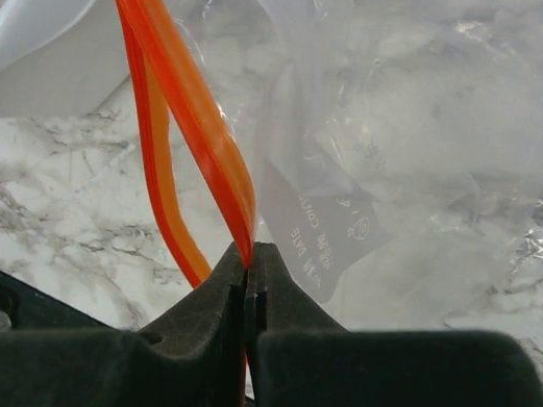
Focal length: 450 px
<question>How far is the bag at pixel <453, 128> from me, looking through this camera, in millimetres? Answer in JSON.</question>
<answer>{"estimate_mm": 281}</answer>
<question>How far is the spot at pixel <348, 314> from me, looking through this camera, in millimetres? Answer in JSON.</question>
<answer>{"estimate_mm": 323}</answer>
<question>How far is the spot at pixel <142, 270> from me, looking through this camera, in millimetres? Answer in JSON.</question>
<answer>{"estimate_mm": 402}</answer>
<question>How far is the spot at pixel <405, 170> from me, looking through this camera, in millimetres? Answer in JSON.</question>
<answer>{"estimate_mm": 296}</answer>
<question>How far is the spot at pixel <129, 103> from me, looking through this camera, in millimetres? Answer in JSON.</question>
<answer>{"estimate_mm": 389}</answer>
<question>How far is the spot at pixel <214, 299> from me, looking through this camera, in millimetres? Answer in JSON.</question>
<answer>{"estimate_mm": 94}</answer>
